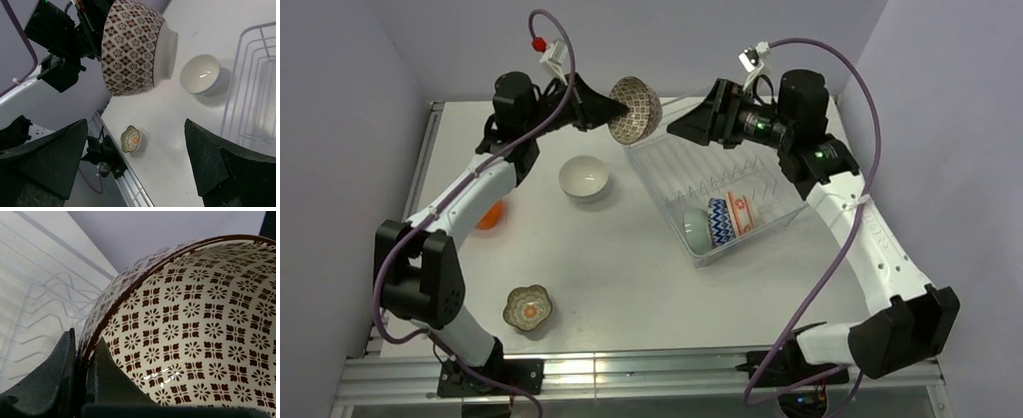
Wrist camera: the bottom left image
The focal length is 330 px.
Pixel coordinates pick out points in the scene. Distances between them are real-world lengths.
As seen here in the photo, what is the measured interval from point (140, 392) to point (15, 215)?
24.42 inches

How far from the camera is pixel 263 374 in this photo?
18.1 centimetres

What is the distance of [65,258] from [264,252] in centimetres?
57.3

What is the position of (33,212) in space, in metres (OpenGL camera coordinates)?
(-0.221, 0.216, -0.661)

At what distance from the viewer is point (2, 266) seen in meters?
0.532

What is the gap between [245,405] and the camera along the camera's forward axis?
0.595 ft

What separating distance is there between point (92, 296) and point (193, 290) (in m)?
0.512

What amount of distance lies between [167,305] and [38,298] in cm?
42.3

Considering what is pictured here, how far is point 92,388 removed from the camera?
85 millimetres

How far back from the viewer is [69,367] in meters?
0.100

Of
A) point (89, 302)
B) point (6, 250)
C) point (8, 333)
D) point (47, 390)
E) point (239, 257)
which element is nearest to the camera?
point (47, 390)

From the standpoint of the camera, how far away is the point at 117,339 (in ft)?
0.548

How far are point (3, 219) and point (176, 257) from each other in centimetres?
55.8

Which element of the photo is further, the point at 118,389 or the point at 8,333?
the point at 8,333

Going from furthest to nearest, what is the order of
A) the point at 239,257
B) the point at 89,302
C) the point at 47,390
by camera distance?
the point at 89,302 → the point at 239,257 → the point at 47,390

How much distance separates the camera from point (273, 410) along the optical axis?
174mm

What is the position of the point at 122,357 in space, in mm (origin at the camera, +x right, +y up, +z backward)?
(-9, -22, -171)

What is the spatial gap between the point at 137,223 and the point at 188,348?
2.029 feet

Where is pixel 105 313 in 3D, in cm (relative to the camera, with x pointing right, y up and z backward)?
(-1.1, 0.0, -11.3)

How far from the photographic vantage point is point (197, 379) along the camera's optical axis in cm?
18.8

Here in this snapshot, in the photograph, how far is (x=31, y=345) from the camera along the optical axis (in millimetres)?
505

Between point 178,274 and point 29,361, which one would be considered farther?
point 29,361

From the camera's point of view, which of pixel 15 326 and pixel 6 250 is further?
pixel 6 250
